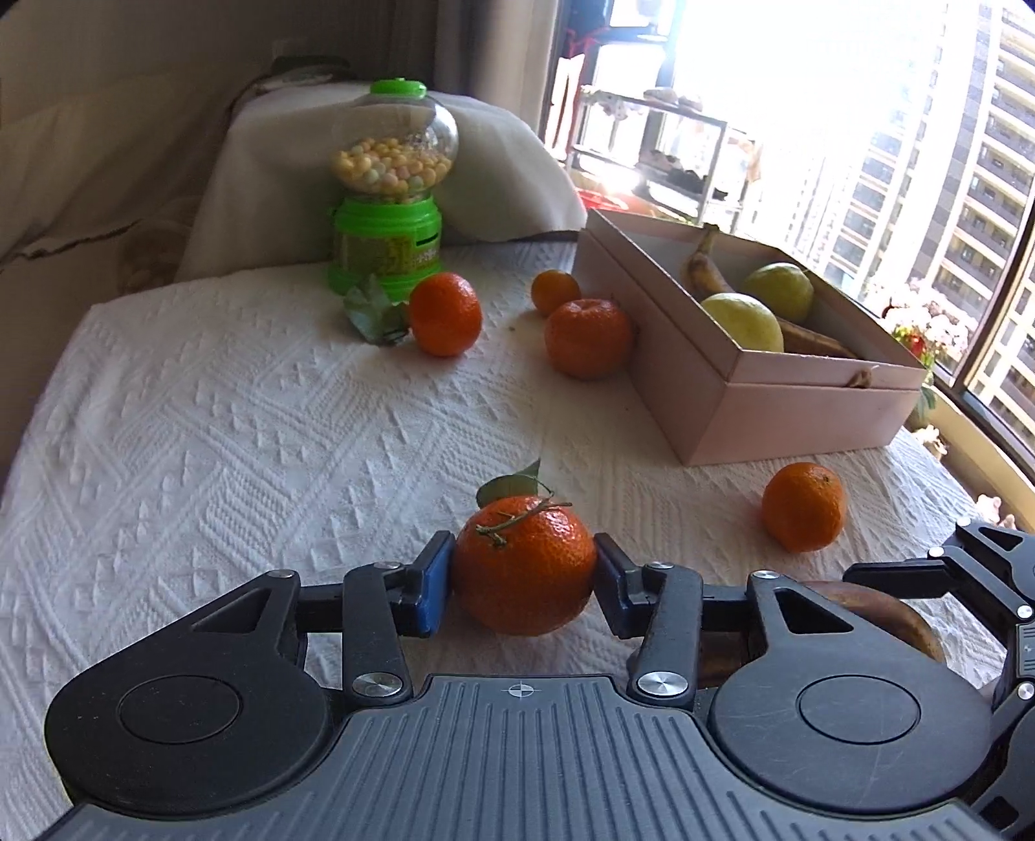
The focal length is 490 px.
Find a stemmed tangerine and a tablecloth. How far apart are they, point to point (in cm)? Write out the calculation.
Stemmed tangerine: at (524, 567), depth ≈ 11.7 cm
Tablecloth: at (226, 402), depth ≈ 21.0 cm
Offset across the image ≈ 15.3 cm
Depth offset = 21.0 - 11.7 = 9.3 cm
Straight-line distance = √(offset across the image² + depth offset²) = √(15.3² + 9.3²) = 17.9 cm
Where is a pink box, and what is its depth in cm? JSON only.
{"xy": [764, 402], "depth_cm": 20.7}
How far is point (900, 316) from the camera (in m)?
1.215
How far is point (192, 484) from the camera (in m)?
0.170
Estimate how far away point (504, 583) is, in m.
0.117
